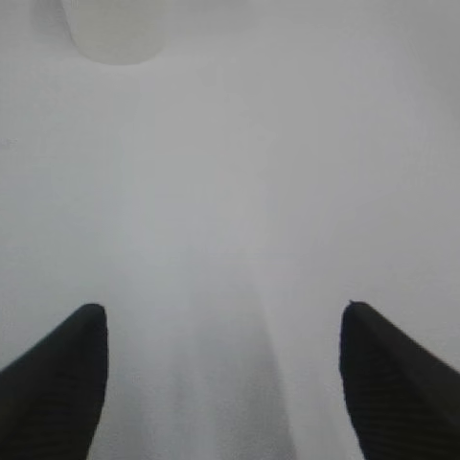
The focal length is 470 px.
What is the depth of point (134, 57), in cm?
27.6
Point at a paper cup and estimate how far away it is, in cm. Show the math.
Location: (113, 29)
Edge pixels: (69, 32), (165, 32)
Span in pixels = 165 - 69 = 96 px
Physical span ≈ 5.5 cm
Depth = focal length * physical span / span in pixels = 470 * 5.5 / 96 = 26.9 cm
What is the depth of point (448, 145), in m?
0.264
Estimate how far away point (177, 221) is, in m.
0.216
